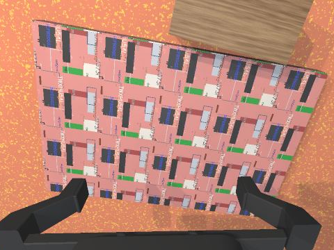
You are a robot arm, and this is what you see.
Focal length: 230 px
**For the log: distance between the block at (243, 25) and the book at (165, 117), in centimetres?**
Roughly 10.1 cm.

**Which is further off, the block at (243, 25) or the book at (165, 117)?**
Probably the book.

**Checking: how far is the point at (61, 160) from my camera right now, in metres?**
Looks like 0.238 m.

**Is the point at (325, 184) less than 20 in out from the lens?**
yes

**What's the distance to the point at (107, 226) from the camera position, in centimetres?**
Somewhere near 29.7 cm.

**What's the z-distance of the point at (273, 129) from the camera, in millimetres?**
Roughly 212 mm.

